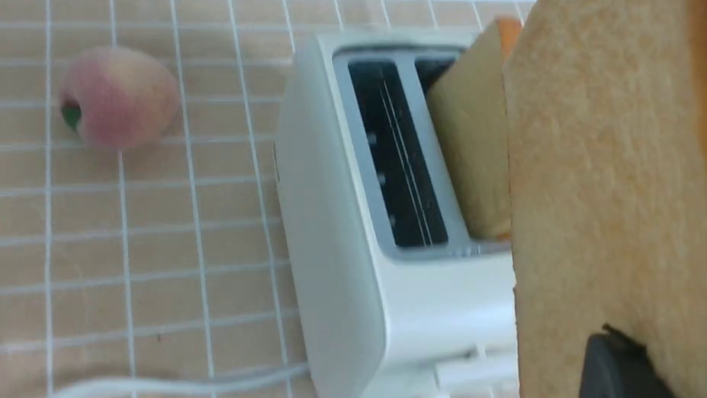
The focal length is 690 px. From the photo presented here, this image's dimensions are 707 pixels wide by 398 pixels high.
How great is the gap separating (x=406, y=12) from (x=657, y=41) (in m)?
0.590

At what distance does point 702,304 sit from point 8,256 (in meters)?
0.458

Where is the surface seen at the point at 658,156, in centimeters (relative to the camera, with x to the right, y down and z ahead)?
(4.1, -0.6, 9.0)

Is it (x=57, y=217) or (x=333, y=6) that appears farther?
(x=333, y=6)

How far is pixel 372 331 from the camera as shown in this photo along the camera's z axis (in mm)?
320

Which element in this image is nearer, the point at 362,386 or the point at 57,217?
the point at 362,386

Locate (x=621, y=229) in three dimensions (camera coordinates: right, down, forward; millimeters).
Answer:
(41, 5, 103)

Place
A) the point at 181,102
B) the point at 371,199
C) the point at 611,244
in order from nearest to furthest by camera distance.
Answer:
1. the point at 611,244
2. the point at 371,199
3. the point at 181,102

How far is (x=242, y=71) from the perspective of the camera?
56.8cm

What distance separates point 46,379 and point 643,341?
1.329 ft

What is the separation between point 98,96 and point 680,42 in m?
0.427

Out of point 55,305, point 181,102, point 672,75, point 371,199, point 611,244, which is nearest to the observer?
point 672,75

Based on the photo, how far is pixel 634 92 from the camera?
9.7 cm

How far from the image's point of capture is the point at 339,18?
2.069 feet

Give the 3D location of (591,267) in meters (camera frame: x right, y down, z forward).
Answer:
(0.041, 0.012, 0.117)

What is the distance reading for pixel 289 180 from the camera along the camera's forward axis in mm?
454

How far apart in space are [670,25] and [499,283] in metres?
0.271

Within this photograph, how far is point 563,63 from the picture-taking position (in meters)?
0.131

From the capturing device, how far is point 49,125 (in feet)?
1.658

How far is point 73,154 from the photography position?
498mm

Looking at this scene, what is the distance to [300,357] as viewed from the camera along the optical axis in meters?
0.461

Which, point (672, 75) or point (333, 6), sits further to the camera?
point (333, 6)

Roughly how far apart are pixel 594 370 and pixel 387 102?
29.9cm
